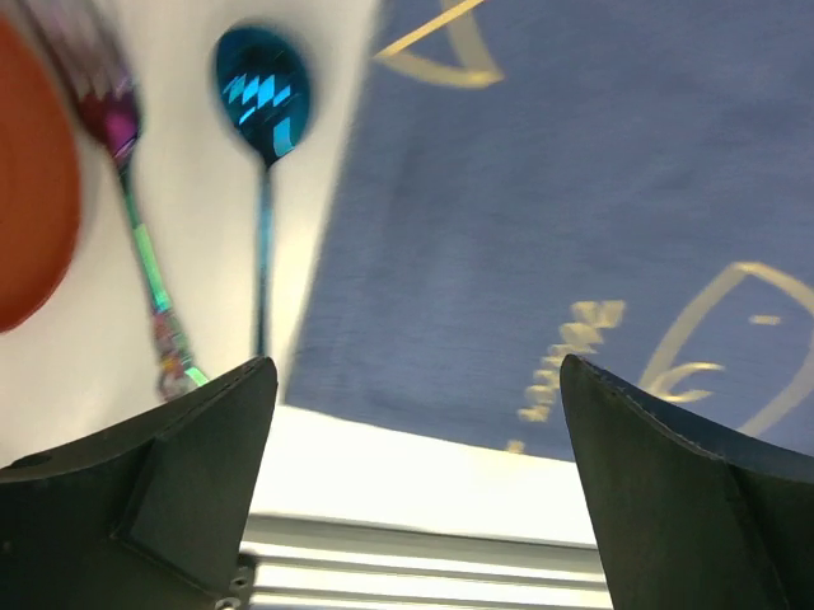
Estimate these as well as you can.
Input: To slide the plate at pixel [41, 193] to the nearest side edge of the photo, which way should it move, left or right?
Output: left
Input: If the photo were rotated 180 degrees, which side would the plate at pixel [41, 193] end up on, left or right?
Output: right
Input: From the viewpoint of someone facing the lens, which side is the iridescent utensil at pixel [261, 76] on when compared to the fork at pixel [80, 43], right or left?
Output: left
